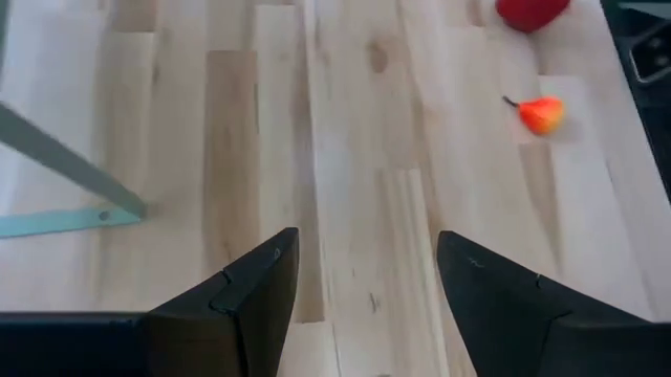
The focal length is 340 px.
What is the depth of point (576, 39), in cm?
34.5
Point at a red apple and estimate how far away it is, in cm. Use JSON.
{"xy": [527, 15], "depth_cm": 31.2}
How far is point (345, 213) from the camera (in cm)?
27.1
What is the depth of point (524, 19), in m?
0.318
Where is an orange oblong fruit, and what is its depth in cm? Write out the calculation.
Position in the image: (541, 111)
Edges: (533, 101), (533, 132)
Span in pixels = 132 − 101 = 31 px
Actual span ≈ 2.7 cm
Depth = focal length × actual span / span in pixels = 340 × 2.7 / 31 = 29.6 cm
